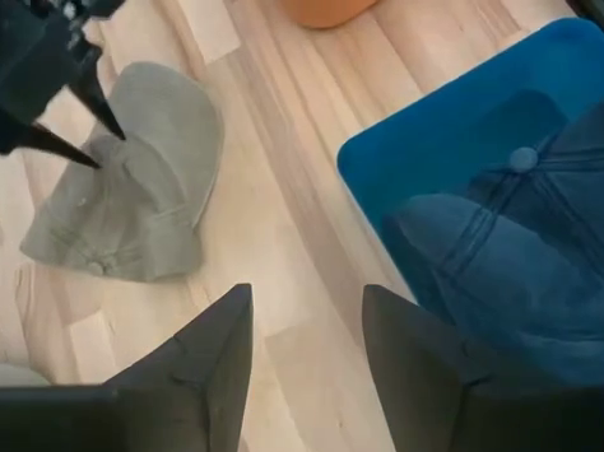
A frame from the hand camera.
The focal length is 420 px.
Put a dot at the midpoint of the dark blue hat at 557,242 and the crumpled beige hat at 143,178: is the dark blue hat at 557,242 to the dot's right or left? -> right
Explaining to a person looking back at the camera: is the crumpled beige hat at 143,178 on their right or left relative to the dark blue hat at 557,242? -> right
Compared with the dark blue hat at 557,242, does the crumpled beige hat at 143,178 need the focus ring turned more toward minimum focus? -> no
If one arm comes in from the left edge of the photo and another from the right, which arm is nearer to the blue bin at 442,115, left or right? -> right
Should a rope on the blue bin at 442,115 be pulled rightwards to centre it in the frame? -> no
